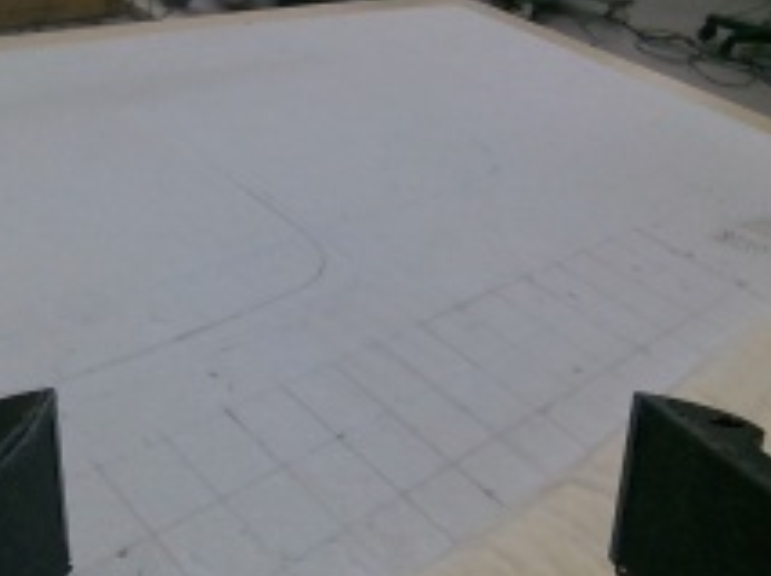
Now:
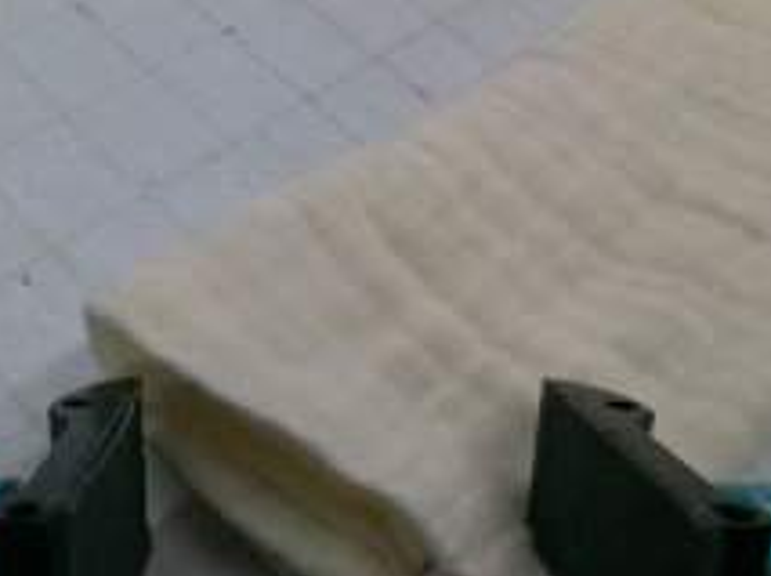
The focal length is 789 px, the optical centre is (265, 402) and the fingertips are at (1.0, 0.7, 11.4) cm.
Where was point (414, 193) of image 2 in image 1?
out of view
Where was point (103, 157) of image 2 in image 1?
[250, 535]
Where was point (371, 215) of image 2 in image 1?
out of view
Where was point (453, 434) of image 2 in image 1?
out of view
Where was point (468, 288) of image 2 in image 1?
out of view
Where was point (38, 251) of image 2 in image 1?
out of view
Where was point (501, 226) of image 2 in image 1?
out of view
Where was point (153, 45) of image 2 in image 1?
[285, 445]
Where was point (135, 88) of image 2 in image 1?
[273, 480]
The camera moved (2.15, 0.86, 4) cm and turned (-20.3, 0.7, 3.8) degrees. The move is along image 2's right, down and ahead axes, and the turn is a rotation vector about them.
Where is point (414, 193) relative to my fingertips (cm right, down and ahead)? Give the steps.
Same point in image 1: out of view, so can't triangulate
Depth by eye ≈ 12.0 cm
Right of the camera = (x − centre x) × depth ÷ focal length = (414 − 265) × 12.0 ÷ 789 = 2.3 cm
Down from the camera = (y − centre y) × depth ÷ focal length = (193 − 402) × 12.0 ÷ 789 = -3.2 cm
Offset = (right, down, depth) − fingertips = (2.3, -3.2, 12.0) − (1.0, 0.7, 11.4) = (1.3, -3.9, 0.6) cm
Between the fingers? no
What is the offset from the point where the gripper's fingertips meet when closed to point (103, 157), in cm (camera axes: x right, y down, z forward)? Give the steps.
Same point in image 1: (250, 535)
Lens distortion: small
With the camera's turn undone = (250, 535) rotated by (20.3, -0.7, -3.8) degrees = (240, 254)
Disparity in x = 240 − 103 = 137 px
Pixels from centre = 240 − 265 = -25 px
Depth = (focal length × move right − pixels from centre × move ahead) ÷ disparity = (789 × 2.15 − (-25) × 4) ÷ 137 = (1696.35 − (-100)) ÷ 137 = 1796.35 ÷ 137 = 13.1 cm
Right of the camera = (x − centre x) × depth ÷ focal length = (103 − 265) × 13.1 ÷ 789 = -2.7 cm
Down from the camera = (y − centre y) × depth ÷ focal length = (157 − 402) × 13.1 ÷ 789 = -4.1 cm
Offset = (right, down, depth) − fingertips = (-2.7, -4.1, 13.1) − (1.0, 0.7, 11.4) = (-3.7, -4.8, 1.7) cm
Between the fingers? no
